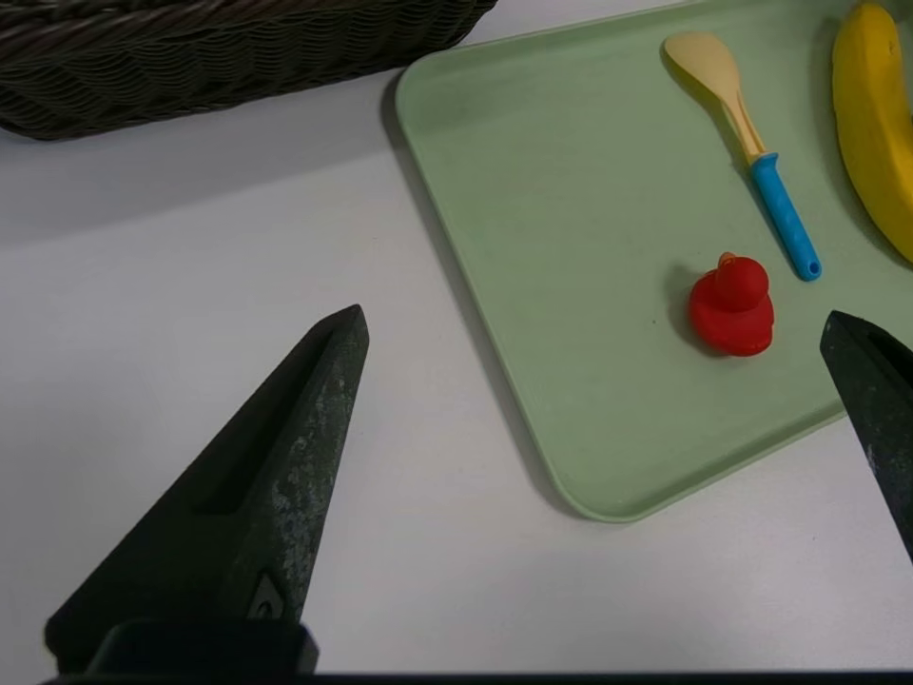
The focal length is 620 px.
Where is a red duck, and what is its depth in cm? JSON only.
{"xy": [729, 296], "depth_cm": 30.7}
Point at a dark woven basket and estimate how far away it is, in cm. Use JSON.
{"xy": [74, 68], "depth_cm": 23.5}
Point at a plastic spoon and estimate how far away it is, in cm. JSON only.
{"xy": [695, 48], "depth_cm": 37.9}
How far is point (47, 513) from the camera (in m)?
0.249
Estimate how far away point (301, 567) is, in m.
0.087
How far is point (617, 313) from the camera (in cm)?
32.7
